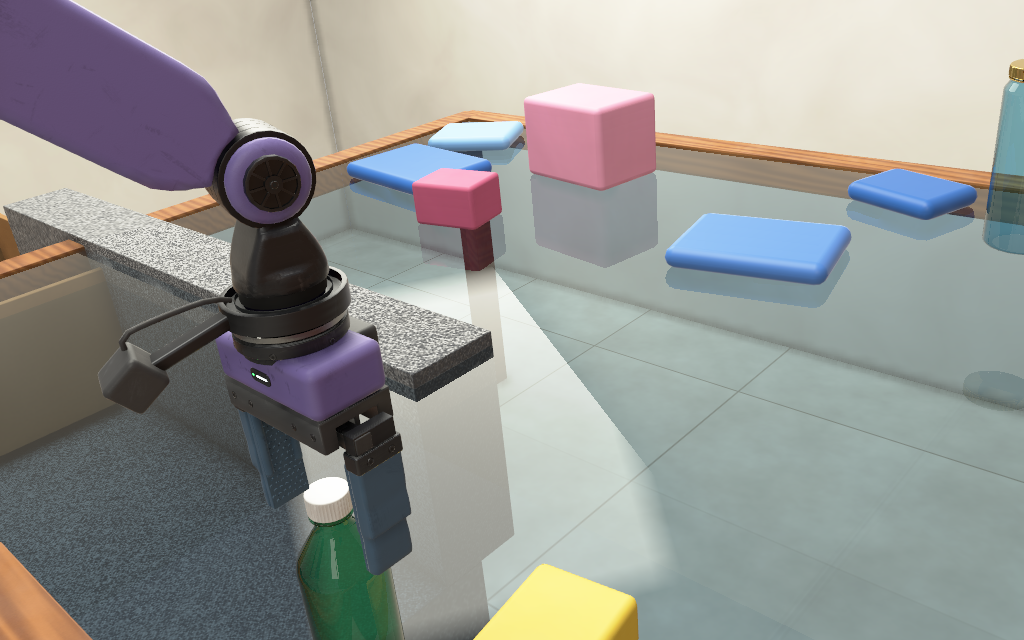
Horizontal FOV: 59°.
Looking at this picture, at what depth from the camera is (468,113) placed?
2403 millimetres

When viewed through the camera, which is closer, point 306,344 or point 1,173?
point 306,344

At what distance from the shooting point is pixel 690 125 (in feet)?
8.501

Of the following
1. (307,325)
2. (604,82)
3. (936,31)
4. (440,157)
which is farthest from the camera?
(604,82)

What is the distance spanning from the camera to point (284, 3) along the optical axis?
3.493 meters

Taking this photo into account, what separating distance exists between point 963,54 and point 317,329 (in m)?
2.015

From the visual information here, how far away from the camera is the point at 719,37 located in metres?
2.423

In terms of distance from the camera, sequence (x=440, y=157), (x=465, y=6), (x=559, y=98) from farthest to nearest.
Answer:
(x=465, y=6), (x=440, y=157), (x=559, y=98)

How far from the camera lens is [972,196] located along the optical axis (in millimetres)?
1450

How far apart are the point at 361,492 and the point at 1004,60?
2011 mm

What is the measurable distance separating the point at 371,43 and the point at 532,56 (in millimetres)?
820

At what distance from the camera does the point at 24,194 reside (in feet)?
9.716

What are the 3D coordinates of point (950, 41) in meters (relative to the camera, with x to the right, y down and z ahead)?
(0.997, -0.633, 2.038)

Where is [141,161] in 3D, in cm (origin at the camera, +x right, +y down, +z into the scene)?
(-17.0, -7.3, 41.1)

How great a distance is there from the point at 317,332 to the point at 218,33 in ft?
10.501

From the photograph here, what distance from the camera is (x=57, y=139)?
391 mm

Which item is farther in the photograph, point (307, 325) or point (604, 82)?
point (604, 82)

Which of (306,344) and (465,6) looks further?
(465,6)

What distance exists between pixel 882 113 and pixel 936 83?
0.144 m

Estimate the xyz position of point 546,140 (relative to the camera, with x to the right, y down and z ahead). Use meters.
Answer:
(0.069, -0.357, 1.781)

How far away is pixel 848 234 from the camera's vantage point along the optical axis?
1.342m

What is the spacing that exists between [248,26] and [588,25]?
143.7 centimetres

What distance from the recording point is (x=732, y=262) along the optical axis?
1293mm
